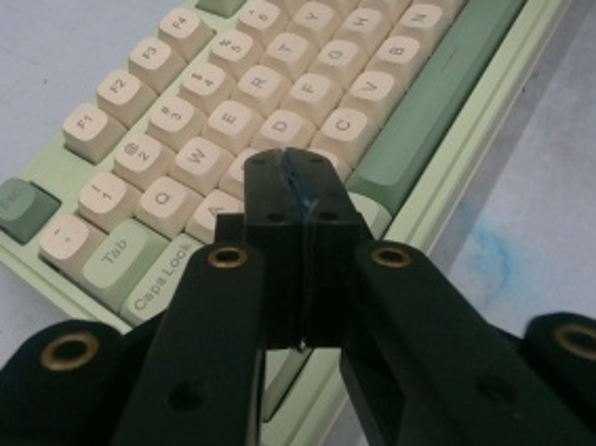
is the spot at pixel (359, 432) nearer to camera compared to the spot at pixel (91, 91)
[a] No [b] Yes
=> [b]
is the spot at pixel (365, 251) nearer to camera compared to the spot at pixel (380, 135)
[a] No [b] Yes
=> [b]
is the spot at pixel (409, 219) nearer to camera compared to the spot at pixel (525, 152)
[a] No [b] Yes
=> [b]
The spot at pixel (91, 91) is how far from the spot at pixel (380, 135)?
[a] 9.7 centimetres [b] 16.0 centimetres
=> [b]
